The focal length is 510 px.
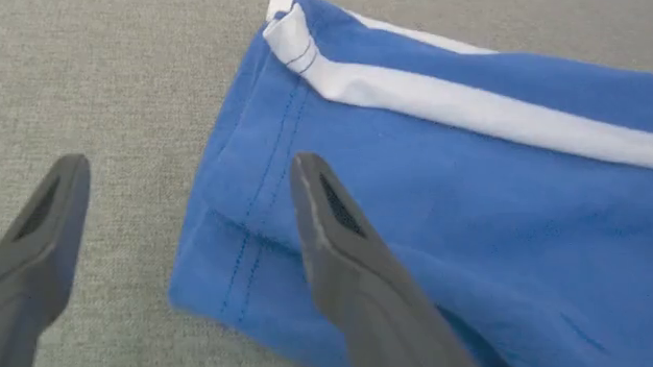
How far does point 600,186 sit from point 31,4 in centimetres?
25.0

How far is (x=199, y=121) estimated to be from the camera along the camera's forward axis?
0.650 feet

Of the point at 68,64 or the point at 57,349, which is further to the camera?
the point at 68,64

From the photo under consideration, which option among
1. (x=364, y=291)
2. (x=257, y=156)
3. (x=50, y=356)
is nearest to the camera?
(x=364, y=291)

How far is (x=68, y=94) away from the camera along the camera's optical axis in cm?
19.1

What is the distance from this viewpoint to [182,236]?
6.35 inches

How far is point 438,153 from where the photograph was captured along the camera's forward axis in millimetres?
191

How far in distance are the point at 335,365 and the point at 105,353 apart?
0.062 metres

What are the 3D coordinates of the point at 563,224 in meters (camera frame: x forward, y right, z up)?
(0.187, 0.073, -0.012)

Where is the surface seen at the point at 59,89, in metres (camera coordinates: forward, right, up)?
(0.192, -0.108, 0.037)

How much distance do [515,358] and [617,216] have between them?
74 millimetres

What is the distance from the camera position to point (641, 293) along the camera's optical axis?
0.591ft

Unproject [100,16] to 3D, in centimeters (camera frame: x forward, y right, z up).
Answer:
(22.8, -10.9, 8.0)

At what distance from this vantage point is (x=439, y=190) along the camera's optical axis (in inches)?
7.07

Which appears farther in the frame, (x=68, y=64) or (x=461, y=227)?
(x=68, y=64)

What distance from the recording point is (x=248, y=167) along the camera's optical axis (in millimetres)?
164

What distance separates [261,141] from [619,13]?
0.287m

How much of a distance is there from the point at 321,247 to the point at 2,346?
46 mm

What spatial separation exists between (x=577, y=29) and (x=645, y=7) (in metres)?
0.083

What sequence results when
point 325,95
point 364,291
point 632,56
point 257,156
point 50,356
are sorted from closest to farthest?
point 364,291, point 50,356, point 257,156, point 325,95, point 632,56

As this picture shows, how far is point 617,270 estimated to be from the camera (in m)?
0.184

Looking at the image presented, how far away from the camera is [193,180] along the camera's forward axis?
0.592 ft
